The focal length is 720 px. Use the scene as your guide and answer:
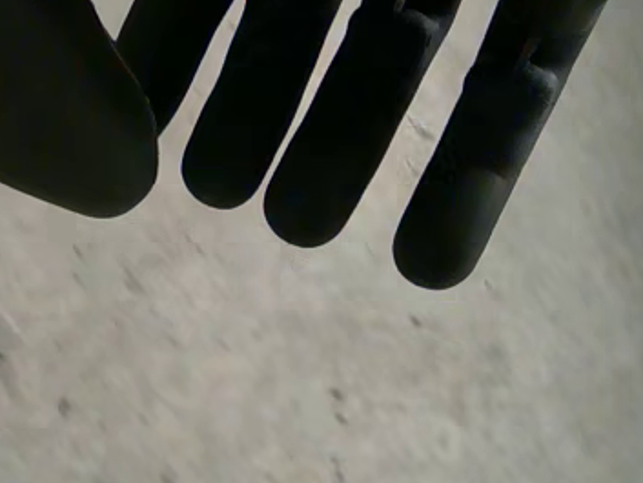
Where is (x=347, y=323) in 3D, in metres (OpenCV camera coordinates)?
(0.023, 0.080, 0.706)

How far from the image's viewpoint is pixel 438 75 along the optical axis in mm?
854

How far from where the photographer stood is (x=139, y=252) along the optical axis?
0.586m

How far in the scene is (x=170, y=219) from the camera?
609 millimetres

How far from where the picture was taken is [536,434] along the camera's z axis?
0.843 m

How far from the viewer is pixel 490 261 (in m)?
0.852

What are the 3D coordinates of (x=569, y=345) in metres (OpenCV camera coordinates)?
(0.294, 0.126, 0.909)

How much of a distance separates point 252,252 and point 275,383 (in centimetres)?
12.0

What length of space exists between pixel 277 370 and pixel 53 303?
0.214 metres

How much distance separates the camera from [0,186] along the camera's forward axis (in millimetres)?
522

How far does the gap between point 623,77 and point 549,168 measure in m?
0.247

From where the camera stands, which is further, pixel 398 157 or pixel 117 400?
pixel 398 157

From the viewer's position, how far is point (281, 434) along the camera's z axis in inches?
25.09

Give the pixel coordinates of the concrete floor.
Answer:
[188, 472]

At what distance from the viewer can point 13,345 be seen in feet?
1.665

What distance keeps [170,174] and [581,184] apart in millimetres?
592

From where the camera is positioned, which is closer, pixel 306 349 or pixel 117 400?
pixel 117 400

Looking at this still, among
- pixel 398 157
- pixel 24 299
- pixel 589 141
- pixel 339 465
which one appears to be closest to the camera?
pixel 24 299
